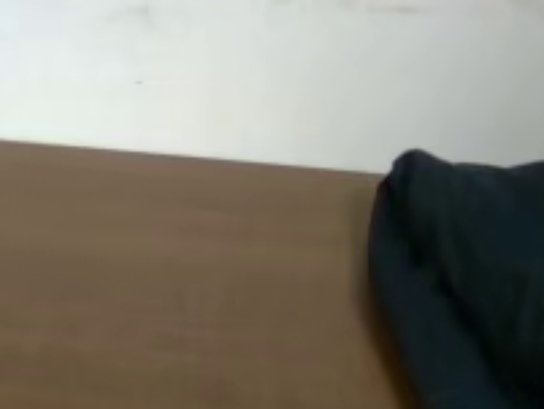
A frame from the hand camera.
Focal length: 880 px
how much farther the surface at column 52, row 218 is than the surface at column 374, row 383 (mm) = 113
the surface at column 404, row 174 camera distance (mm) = 522
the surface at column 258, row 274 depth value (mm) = 490
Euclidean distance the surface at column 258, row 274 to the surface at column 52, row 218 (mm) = 133
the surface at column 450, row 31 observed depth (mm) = 592
